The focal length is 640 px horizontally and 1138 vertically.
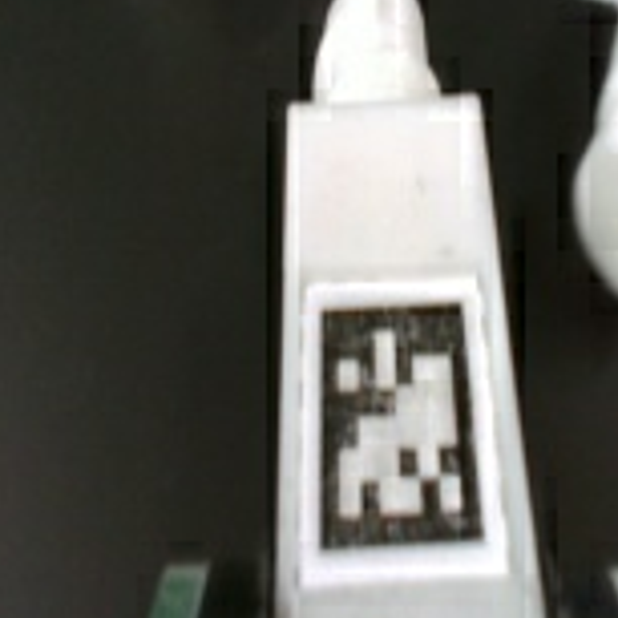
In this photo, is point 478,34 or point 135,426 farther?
point 478,34

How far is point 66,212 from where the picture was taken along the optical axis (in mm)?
142

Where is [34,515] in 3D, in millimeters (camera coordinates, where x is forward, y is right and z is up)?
(119, -48, -20)

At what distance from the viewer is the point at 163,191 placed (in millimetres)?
141

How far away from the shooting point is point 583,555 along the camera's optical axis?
10.4cm

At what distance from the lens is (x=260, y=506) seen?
0.114 metres

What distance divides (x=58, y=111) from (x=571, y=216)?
0.115 meters

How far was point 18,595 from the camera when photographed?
0.114m

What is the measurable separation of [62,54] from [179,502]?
3.07 inches

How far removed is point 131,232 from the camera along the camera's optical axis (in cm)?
13.9

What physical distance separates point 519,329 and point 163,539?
6.9 cm

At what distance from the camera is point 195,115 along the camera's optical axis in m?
0.148

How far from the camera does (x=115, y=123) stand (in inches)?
5.91

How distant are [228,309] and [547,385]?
62mm

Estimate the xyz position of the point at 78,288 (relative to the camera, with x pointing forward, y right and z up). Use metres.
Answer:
(0.135, -0.046, 0.002)

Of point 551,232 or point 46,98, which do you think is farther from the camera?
point 46,98

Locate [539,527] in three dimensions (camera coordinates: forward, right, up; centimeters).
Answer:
(10.6, 3.9, -2.1)

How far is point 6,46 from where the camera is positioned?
163mm

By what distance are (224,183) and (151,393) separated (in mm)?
31

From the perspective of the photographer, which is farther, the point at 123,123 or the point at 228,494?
the point at 123,123

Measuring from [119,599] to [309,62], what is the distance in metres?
0.078
